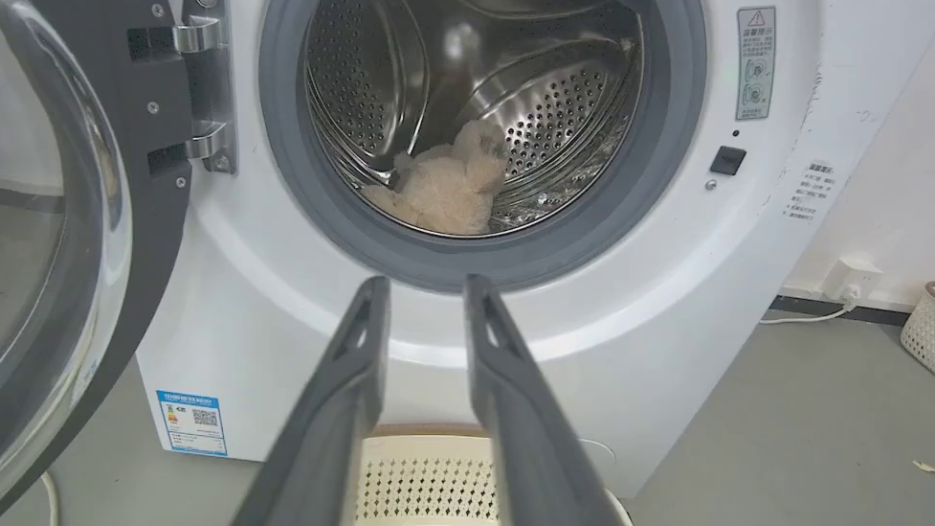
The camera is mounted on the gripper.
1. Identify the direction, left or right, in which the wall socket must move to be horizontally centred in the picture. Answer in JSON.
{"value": "left"}
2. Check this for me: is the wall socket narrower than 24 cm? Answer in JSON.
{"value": true}
